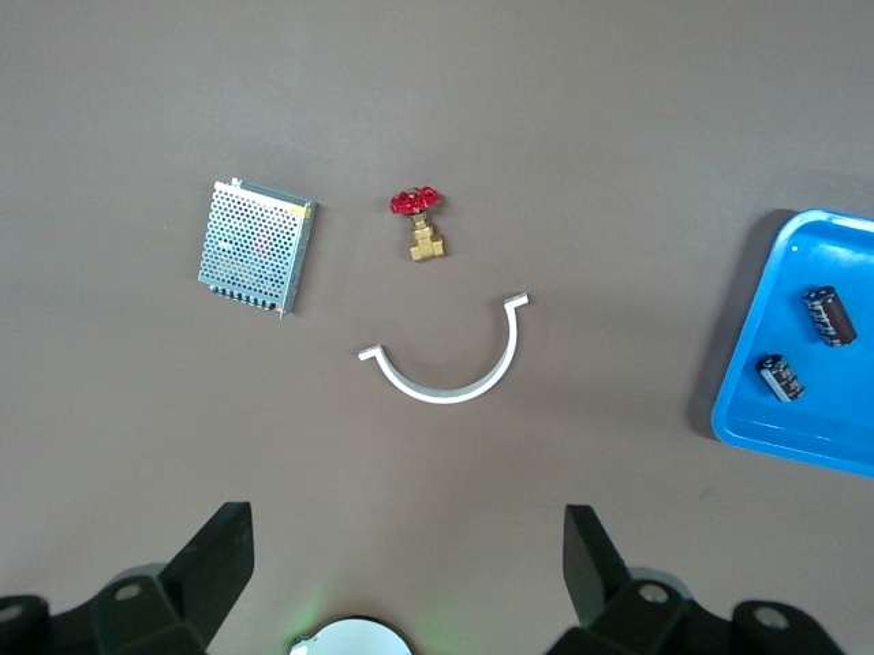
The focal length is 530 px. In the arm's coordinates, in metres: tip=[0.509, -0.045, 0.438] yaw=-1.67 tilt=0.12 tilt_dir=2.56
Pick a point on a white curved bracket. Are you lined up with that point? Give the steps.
White curved bracket: at (441, 396)
Spot straight below the gripper: (453, 313)
Offset right in the image: about -0.015 m
Offset up in the image: about -0.094 m
Image right, in the arm's axes = (cos(yaw), sin(yaw)) = (cos(-1.67), sin(-1.67)) = (-0.099, -0.995)
Image up, in the arm's axes = (-sin(yaw), cos(yaw)) = (0.995, -0.099)
Move = offset right * image right + offset up * image up = -0.015 * (-0.099, -0.995) + (-0.094) * (0.995, -0.099) = (-0.092, 0.024) m
Goal = tip + move = (0.509, -0.045) + (-0.092, 0.024) = (0.417, -0.021) m
Length of the move = sqrt((-0.092)^2 + 0.024^2) = 0.095 m
Lined up (within 0.02 m)? 0.095 >= 0.02, so no
